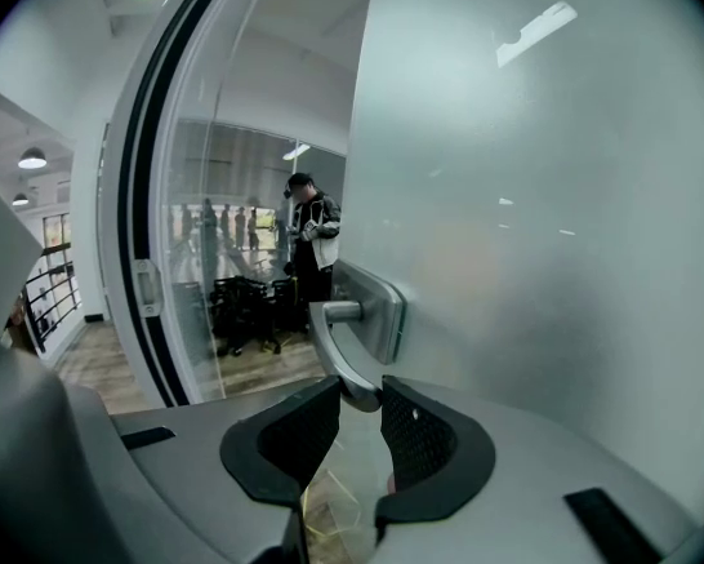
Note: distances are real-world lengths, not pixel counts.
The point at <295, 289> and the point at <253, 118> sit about 226 centimeters from each other.
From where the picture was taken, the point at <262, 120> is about 196 centimeters away.
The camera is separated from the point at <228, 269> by 233 centimeters.
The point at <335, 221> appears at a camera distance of 159 centimeters.
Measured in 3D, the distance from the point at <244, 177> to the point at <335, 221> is 159 centimeters.
